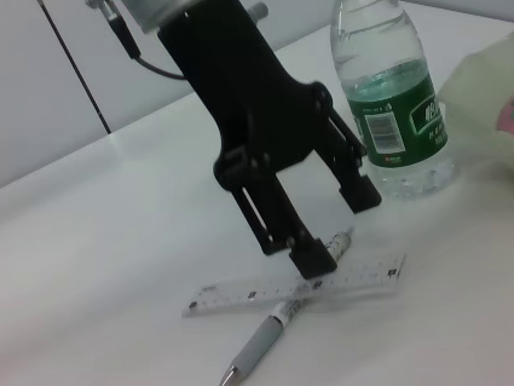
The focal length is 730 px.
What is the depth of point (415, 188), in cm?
51.3
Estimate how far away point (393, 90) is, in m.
0.482
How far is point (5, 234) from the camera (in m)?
0.726
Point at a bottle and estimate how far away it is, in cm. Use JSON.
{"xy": [386, 92], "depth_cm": 48.3}
